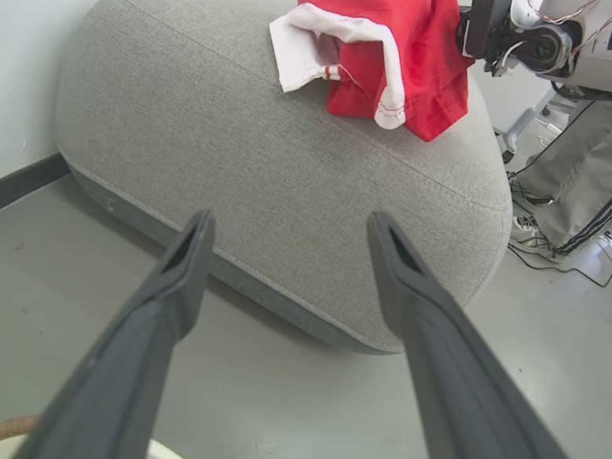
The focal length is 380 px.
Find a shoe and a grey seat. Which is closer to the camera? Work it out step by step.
Shoe: pixel (527, 240), depth ≈ 110.8 cm
Grey seat: pixel (186, 136), depth ≈ 41.7 cm
Comparison: 41.7 < 110.8
Closer to the camera: grey seat
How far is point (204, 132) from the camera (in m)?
0.409
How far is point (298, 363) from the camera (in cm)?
54.8
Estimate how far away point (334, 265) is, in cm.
43.3
